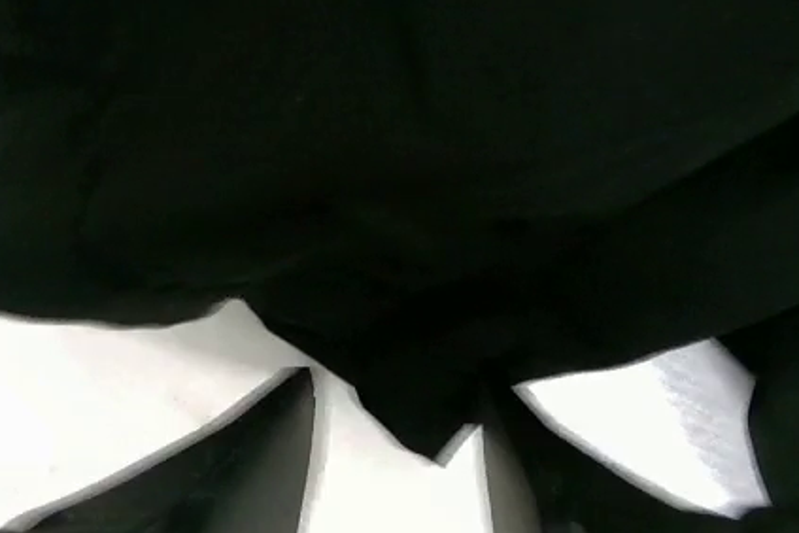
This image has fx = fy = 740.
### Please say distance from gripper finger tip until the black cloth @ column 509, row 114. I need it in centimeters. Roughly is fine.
6 cm.

